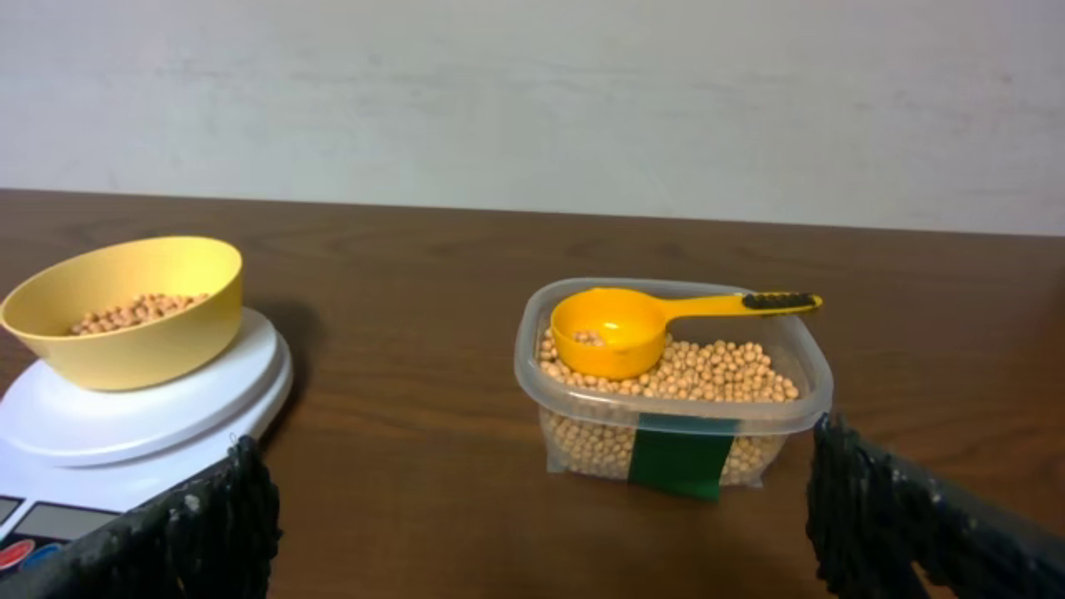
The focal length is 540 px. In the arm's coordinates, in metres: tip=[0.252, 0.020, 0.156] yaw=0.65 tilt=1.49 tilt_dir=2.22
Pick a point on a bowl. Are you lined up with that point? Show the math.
Bowl: pixel (127, 358)
Where the gripper would land if lowered vertically: below the picture
Error right in the picture ≈ -0.206 m
Error up in the picture ≈ 0.157 m
Picture right, in the arm's axes = (cos(yaw), sin(yaw)) = (cos(0.65), sin(0.65)) = (0.796, 0.605)
Picture up, in the arm's axes = (-sin(yaw), cos(yaw)) = (-0.605, 0.796)
Move = error right · picture right + error up · picture up = -0.206 · (0.796, 0.605) + 0.157 · (-0.605, 0.796) = (-0.259, 0.000) m
Target = tip + move = (0.252, 0.020) + (-0.259, 0.000) = (-0.007, 0.020) m
Length of the move = √((-0.259)² + 0.000²) = 0.259 m
Lined up (within 0.02 m)? 0.259 ≥ 0.02, so no
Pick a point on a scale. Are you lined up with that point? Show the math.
Scale: pixel (102, 448)
Where the gripper would land if lowered vertically: below the picture
Error right in the picture ≈ -0.210 m
Error up in the picture ≈ 0.127 m
Picture right, in the arm's axes = (cos(yaw), sin(yaw)) = (cos(0.65), sin(0.65)) = (0.796, 0.605)
Picture up, in the arm's axes = (-sin(yaw), cos(yaw)) = (-0.605, 0.796)
Move = error right · picture right + error up · picture up = -0.210 · (0.796, 0.605) + 0.127 · (-0.605, 0.796) = (-0.244, -0.026) m
Target = tip + move = (0.252, 0.020) + (-0.244, -0.026) = (0.008, -0.006) m
Length of the move = √((-0.244)² + (-0.026)²) = 0.245 m
Lined up (within 0.02 m)? 0.245 ≥ 0.02, so no
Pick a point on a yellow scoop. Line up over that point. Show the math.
Yellow scoop: pixel (623, 315)
Where the gripper would land if lowered vertically: below the picture
Error right in the picture ≈ 0.057 m
Error up in the picture ≈ 0.212 m
Picture right, in the arm's axes = (cos(yaw), sin(yaw)) = (cos(0.65), sin(0.65)) = (0.796, 0.605)
Picture up, in the arm's axes = (-sin(yaw), cos(yaw)) = (-0.605, 0.796)
Move = error right · picture right + error up · picture up = 0.057 · (0.796, 0.605) + 0.212 · (-0.605, 0.796) = (-0.083, 0.203) m
Target = tip + move = (0.252, 0.020) + (-0.083, 0.203) = (0.169, 0.223) m
Length of the move = √((-0.083)² + 0.203²) = 0.219 m
Lined up already (within 0.02 m)? 0.219 ≥ 0.02, so no
